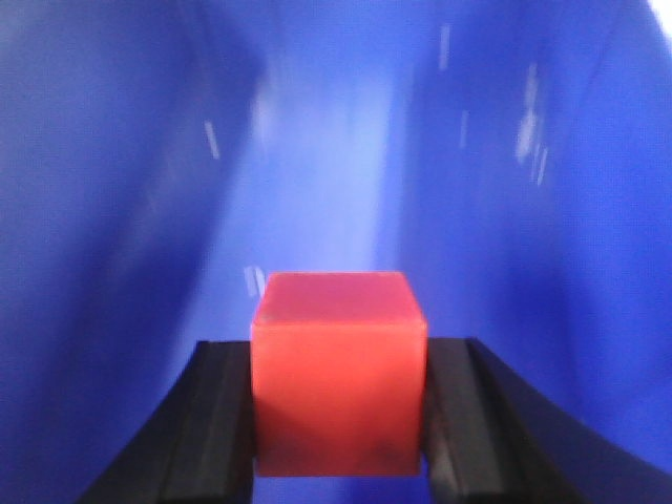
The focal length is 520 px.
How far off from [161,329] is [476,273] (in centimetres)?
20.9

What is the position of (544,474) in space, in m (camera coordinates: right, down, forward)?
(0.027, 0.031, 0.068)

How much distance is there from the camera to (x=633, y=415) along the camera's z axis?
240 mm

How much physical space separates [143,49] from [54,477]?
0.293 meters

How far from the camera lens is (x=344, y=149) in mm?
421

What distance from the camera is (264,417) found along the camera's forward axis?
0.340 feet

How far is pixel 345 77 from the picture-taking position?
0.475 meters

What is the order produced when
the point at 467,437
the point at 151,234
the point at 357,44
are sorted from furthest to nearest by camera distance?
1. the point at 357,44
2. the point at 151,234
3. the point at 467,437

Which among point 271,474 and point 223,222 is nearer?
point 271,474

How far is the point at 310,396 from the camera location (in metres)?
0.102

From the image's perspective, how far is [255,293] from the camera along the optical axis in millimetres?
352

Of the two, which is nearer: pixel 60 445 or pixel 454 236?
pixel 60 445

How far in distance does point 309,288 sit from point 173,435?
1.77 inches

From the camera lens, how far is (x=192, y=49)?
0.472m

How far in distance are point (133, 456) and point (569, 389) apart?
281mm

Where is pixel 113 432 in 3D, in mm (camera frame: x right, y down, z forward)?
(-128, 113, 303)

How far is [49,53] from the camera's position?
300 mm

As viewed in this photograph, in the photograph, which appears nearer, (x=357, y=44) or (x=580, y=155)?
(x=580, y=155)

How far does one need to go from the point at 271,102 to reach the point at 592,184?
0.270m

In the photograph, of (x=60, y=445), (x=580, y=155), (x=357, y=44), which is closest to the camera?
(x=60, y=445)

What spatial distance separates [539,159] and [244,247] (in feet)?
0.764

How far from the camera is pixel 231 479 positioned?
0.077 m

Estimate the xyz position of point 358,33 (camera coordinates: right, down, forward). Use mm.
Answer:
(19, -174, 448)
